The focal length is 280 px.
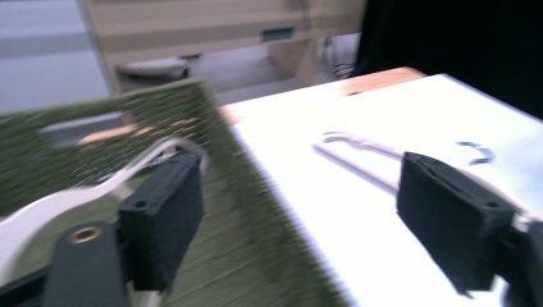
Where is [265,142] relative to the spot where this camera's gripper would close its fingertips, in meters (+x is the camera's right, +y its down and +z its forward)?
(-0.019, -0.025, 0.331)

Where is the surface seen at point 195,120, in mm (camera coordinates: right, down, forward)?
(-101, -43, 365)

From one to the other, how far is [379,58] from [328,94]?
1.054 m

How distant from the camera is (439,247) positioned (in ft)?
0.257

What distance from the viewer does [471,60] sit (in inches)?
42.06

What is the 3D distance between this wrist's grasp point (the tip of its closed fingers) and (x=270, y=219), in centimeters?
12.7

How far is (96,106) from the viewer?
29.5cm

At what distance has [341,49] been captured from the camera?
2.069 m

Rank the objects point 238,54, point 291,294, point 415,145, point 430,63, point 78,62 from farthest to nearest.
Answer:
point 238,54 > point 430,63 > point 78,62 > point 415,145 > point 291,294

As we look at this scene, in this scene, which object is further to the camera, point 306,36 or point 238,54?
point 238,54

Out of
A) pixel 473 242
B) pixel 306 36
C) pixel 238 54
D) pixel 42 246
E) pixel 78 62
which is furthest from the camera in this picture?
pixel 238 54

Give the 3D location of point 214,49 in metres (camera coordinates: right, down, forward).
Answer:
(-0.302, -0.551, 1.462)

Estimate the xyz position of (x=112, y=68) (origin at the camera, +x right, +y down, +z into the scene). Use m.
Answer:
(-0.740, -0.395, 1.278)

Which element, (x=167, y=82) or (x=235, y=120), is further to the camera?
(x=167, y=82)

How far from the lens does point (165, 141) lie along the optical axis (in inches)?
14.18

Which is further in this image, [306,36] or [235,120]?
[306,36]

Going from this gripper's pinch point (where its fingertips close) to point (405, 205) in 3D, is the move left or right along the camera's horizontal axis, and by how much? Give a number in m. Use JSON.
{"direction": "right", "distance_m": 0.036}

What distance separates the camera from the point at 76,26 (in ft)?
3.545

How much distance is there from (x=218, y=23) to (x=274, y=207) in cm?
139.4

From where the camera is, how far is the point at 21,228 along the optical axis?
191mm

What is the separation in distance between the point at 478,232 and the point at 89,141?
0.358 meters

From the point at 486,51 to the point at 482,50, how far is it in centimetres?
1.6

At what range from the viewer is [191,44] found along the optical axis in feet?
4.565

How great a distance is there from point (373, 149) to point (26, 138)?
446mm

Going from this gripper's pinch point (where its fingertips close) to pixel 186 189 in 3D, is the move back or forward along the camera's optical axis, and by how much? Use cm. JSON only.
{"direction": "back", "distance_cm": 3.1}

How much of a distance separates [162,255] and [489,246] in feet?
0.257

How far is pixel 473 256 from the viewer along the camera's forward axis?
0.220 feet
